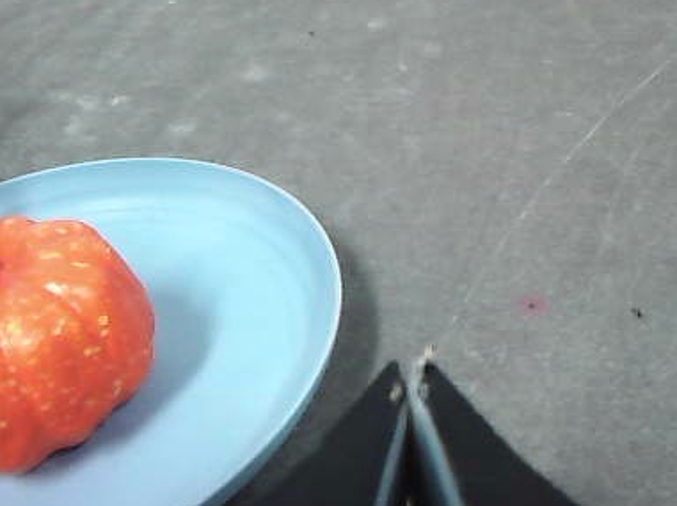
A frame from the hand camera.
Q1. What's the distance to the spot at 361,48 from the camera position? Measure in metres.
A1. That's 0.472 metres.

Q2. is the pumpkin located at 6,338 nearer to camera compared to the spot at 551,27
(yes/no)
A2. Yes

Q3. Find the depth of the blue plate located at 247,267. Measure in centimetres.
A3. Close to 32.3 centimetres.

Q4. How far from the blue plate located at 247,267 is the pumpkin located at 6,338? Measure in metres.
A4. ~0.106 metres

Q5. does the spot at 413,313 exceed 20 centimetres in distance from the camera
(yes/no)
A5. Yes

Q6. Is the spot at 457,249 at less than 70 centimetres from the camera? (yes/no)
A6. Yes

